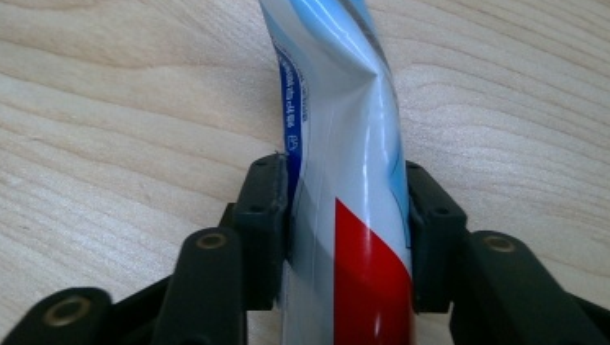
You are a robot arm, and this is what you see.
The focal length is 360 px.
The camera sees the toothpaste tube at (344, 156) at a depth of 6.4 centimetres.
The camera sees the spot at (193, 92) at a depth of 11.5 centimetres.
The camera sees the spot at (322, 208) at a depth of 6.7 centimetres.
The camera sees the spot at (537, 43) at a depth of 11.7 centimetres.
The camera sees the spot at (185, 33) at a depth of 11.7 centimetres.
The camera sees the spot at (298, 311) at a depth of 7.1 centimetres.
Along the camera's viewing axis, the spot at (10, 46) is 11.7 centimetres out.
distance from the toothpaste tube at (344, 156) to the spot at (193, 92) is roughly 7.0 centimetres
